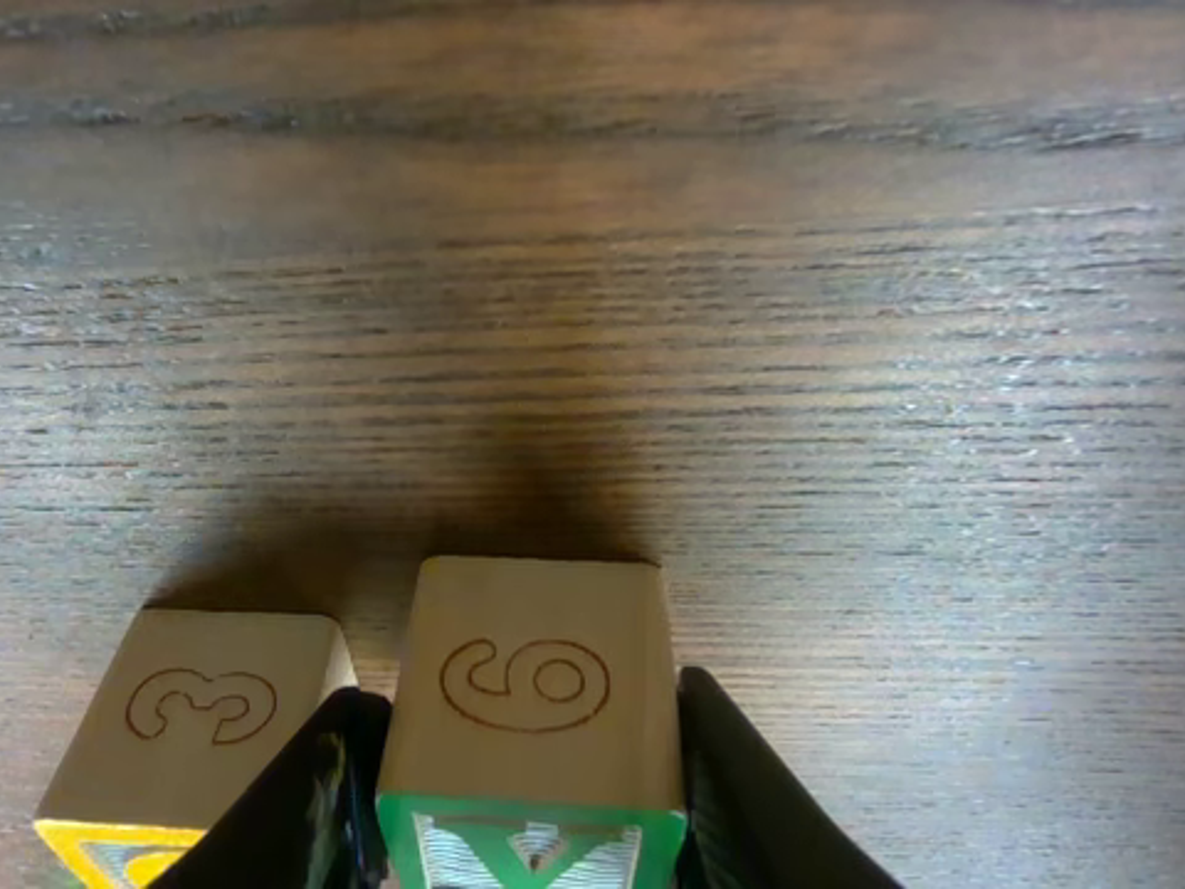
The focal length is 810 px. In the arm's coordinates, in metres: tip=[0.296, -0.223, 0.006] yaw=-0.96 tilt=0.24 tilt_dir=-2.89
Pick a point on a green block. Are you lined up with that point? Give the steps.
Green block: at (529, 719)
Where the gripper would land: (504, 618)
Error right in the picture ≈ 0.004 m
Error up in the picture ≈ 0.017 m (measured in the arm's xy plane; from this camera angle, the point appears below the landing spot)
Picture right, in the arm's axes = (cos(yaw), sin(yaw)) = (cos(-0.96), sin(-0.96)) = (0.574, -0.819)
Picture up, in the arm's axes = (-sin(yaw), cos(yaw)) = (0.819, 0.574)
Move = error right × picture right + error up × picture up = 0.004 × (0.574, -0.819) + 0.017 × (0.819, 0.574) = (0.016, 0.006) m
Target = tip + move = (0.296, -0.223) + (0.016, 0.006) = (0.312, -0.217) m
Distance to move = √(0.016² + 0.006²) = 0.017 m
Lined up (within 0.02 m)? 0.017 < 0.02, so yes
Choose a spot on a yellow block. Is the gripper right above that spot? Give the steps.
Yellow block: at (198, 739)
Where the gripper would land: (504, 618)
Error right in the picture ≈ -0.035 m
Error up in the picture ≈ -0.001 m
Picture right, in the arm's axes = (cos(yaw), sin(yaw)) = (cos(-0.96), sin(-0.96)) = (0.574, -0.819)
Picture up, in the arm's axes = (-sin(yaw), cos(yaw)) = (0.819, 0.574)
Move = error right × picture right + error up × picture up = -0.035 × (0.574, -0.819) + (-0.001) × (0.819, 0.574) = (-0.021, 0.028) m
Target = tip + move = (0.296, -0.223) + (-0.021, 0.028) = (0.275, -0.195) m
Distance to move = √((-0.021)² + 0.028²) = 0.035 m
Lined up (within 0.02 m)? 0.035 ≥ 0.02, so no
